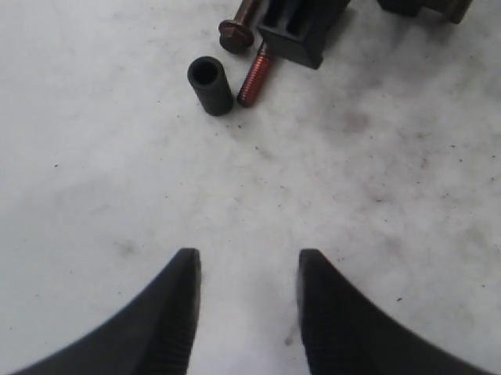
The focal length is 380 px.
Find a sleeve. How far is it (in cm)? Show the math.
Location: (210, 85)
Edges: (195, 91), (227, 80)
Size in the image = sqrt((227 - 195)^2 + (91 - 80)^2) = 34 px
Physical size ≈ 1.7 cm
Distance = focal length * physical size / size in the image = 380 * 1.7 / 34 = 19.0 cm
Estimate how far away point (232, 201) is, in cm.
20.2
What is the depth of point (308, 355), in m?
0.10
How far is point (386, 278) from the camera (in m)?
0.18
